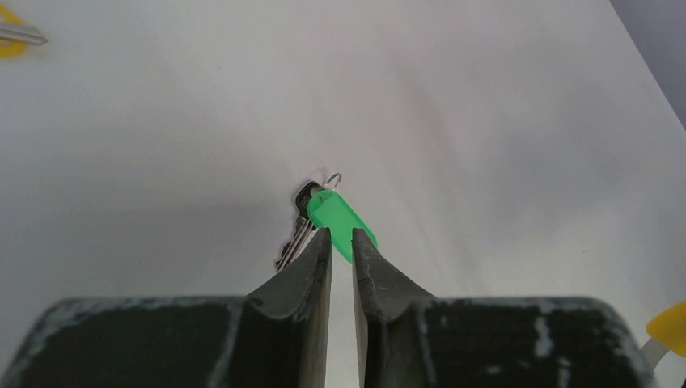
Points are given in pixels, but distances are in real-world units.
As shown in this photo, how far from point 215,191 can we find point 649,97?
22.69 inches

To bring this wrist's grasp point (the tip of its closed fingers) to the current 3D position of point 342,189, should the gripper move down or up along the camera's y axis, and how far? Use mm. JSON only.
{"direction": "up", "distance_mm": 21}

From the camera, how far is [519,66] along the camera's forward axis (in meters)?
0.34

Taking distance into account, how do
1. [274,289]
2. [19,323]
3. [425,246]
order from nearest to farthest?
[274,289]
[19,323]
[425,246]

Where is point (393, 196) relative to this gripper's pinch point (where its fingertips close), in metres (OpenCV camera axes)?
(0.032, -0.018, 0.067)

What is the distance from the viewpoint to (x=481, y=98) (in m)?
0.29

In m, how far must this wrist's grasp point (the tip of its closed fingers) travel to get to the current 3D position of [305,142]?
0.07

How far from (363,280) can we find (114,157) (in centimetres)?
12.9

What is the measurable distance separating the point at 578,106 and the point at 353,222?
0.32 m

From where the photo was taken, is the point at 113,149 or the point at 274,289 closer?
the point at 274,289

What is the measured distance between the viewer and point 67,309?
33 mm

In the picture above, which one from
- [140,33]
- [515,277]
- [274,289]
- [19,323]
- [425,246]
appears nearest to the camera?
[274,289]

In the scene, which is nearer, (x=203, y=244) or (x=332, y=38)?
(x=203, y=244)

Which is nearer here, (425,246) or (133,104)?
(133,104)

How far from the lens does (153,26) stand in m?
0.18

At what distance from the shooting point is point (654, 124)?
0.45m

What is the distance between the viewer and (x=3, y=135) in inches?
5.40

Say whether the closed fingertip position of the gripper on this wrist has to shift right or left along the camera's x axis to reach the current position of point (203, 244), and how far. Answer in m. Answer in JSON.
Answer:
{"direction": "left", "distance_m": 0.063}

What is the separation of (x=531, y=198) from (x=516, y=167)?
27mm

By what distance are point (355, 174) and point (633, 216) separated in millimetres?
317

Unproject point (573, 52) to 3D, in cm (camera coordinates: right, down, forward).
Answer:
(26.7, -16.8, 40.4)

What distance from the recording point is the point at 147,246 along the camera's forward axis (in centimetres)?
14.8

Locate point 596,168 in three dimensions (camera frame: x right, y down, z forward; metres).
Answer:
(0.249, -0.028, 0.343)

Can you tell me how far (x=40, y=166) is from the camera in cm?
14.0

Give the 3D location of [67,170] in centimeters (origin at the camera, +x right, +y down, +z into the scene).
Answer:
(-11.5, -1.1, 14.3)

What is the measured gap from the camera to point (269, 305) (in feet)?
0.24

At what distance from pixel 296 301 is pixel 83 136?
136mm
